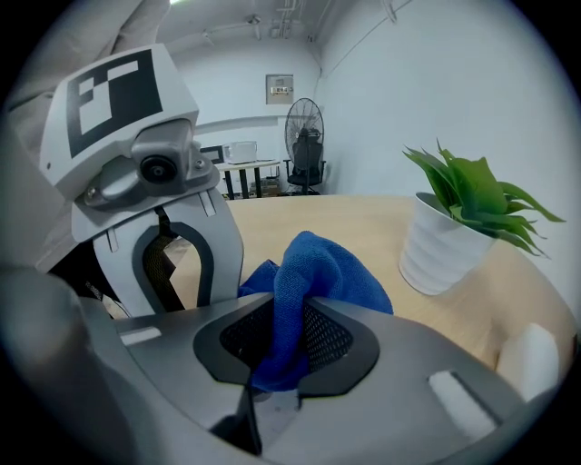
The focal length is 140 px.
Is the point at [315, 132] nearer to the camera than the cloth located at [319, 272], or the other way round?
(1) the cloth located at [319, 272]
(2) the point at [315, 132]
1
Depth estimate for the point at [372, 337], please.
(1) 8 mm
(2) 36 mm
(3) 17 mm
2
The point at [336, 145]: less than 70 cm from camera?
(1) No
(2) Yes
1
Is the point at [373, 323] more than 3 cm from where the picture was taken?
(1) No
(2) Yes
2
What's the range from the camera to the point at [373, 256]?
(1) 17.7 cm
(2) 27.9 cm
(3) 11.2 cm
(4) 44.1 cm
1
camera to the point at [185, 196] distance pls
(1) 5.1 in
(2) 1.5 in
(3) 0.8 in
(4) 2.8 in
4
